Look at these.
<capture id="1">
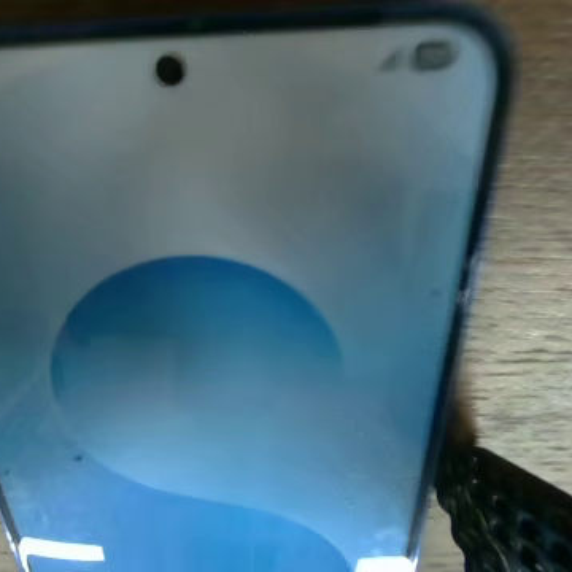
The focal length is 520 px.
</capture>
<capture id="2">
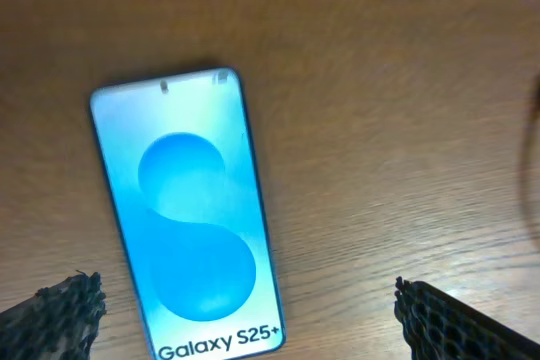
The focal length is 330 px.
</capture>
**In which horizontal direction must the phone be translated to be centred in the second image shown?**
Right.

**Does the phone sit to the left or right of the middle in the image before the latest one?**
Left.

